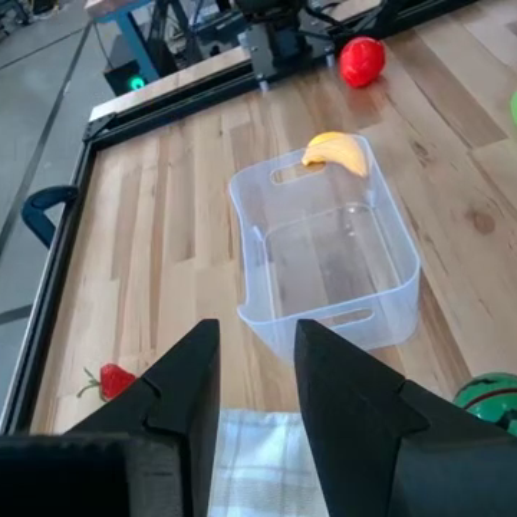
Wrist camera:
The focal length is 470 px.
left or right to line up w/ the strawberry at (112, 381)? left
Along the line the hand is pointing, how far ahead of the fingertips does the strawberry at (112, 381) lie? approx. 29.3 centimeters
